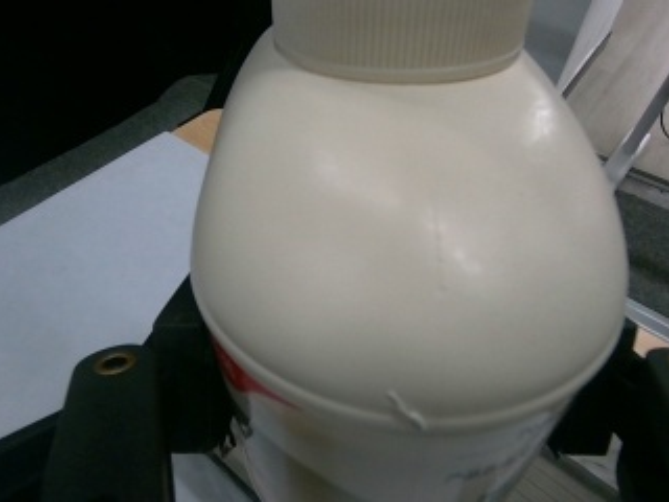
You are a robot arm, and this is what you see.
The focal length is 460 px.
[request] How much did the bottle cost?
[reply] I can't tell from the photo.
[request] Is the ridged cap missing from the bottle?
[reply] No, the ridged cap is on the bottle.
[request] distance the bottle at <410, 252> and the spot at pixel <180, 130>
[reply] I'd say 53.0 centimetres.
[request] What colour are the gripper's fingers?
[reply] The gripper's fingers are black.
